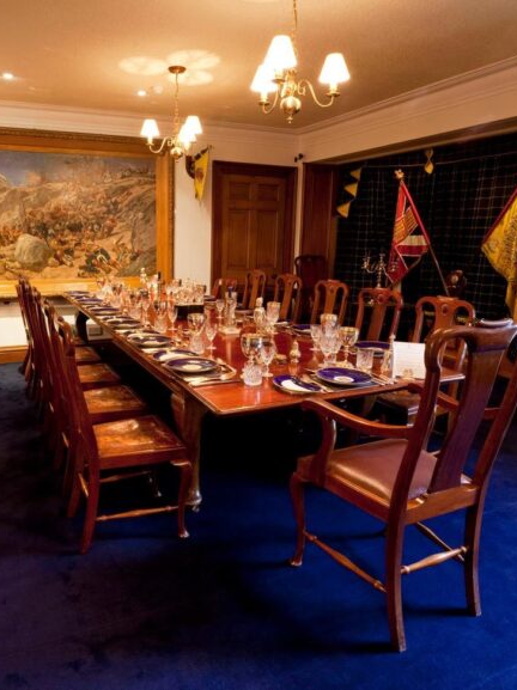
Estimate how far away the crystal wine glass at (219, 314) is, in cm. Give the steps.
Endpoints: (220, 299), (220, 326)
Actual size: about 18.3 cm
Apparent size = 326 - 299 = 27 px
Focal length: about 490 px
Depth = focal length * actual size / apparent size = 490 * 18.3 / 27 = 332.1 cm
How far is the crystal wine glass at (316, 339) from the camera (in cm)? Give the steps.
Endpoints: (315, 324), (315, 351)
Actual size: about 13.5 cm
Apparent size = 351 - 324 = 27 px
Depth = focal length * actual size / apparent size = 490 * 13.5 / 27 = 245.0 cm
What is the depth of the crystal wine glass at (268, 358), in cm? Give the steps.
Endpoints: (271, 336), (263, 376)
Actual size: about 17.4 cm
Apparent size = sqrt((271 - 263)^2 + (376 - 336)^2) = 41 px
Depth = focal length * actual size / apparent size = 490 * 17.4 / 41 = 208.0 cm
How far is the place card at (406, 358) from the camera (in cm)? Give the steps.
Endpoints: (408, 342), (408, 378)
Actual size: about 16.4 cm
Apparent size = 378 - 342 = 36 px
Depth = focal length * actual size / apparent size = 490 * 16.4 / 36 = 223.2 cm
